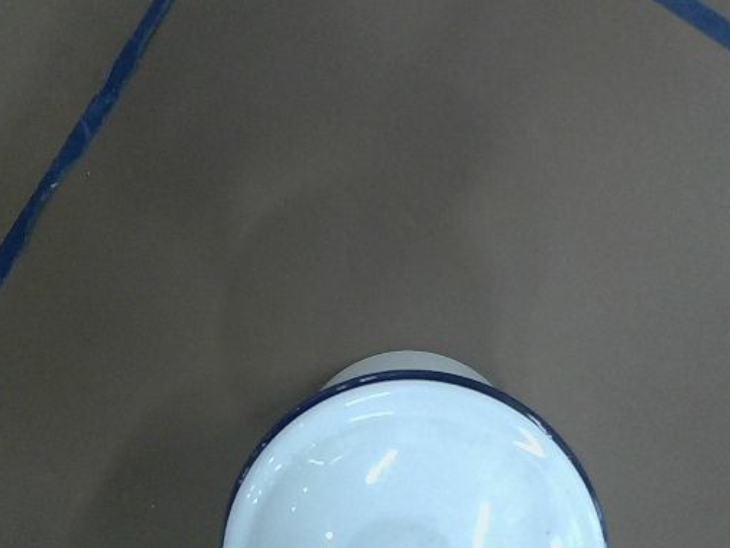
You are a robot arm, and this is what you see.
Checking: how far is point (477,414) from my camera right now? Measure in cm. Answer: 17.0 cm
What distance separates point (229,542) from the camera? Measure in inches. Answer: 7.0 in
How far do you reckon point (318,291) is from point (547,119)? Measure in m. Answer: 0.119 m
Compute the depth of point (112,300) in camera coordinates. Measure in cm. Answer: 29.0 cm
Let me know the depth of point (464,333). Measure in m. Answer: 0.282 m
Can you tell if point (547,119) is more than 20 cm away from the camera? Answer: yes
